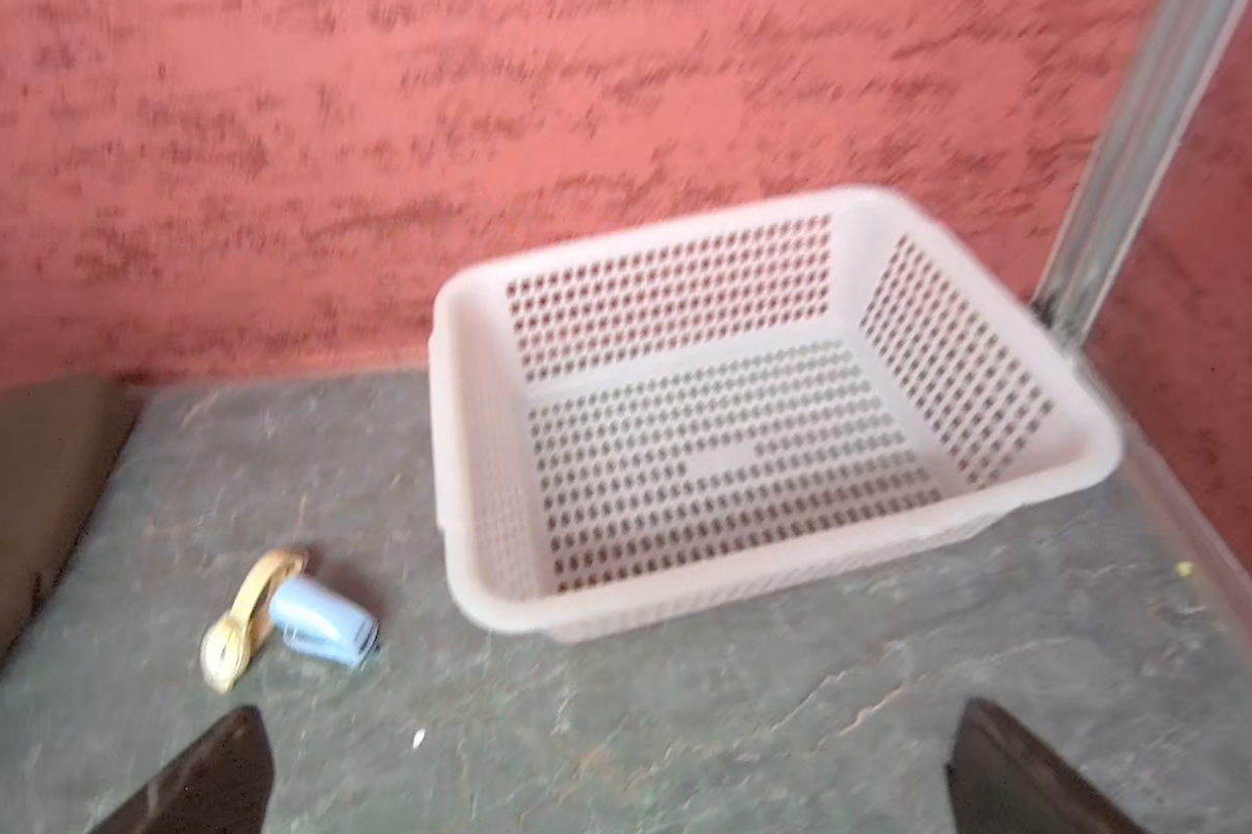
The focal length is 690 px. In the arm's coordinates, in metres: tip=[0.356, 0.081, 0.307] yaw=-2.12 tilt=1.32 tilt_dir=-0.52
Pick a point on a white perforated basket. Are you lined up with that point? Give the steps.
White perforated basket: pixel (468, 440)
Spot straight below the gripper: below the image
Error right in the image: about -0.093 m
Error up in the image: about 0.235 m
Image right, in the arm's axes = (cos(yaw), sin(yaw)) = (cos(-2.12), sin(-2.12)) = (-0.522, -0.853)
Image up, in the arm's axes = (-sin(yaw), cos(yaw)) = (0.853, -0.522)
Move = error right * image right + error up * image up = -0.093 * (-0.522, -0.853) + 0.235 * (0.853, -0.522) = (0.249, -0.043) m
Goal = tip + move = (0.356, 0.081) + (0.249, -0.043) = (0.605, 0.038) m
Distance to move = sqrt(0.249^2 + (-0.043)^2) = 0.253 m
Lined up (within 0.02 m)? 0.253 >= 0.02, so no
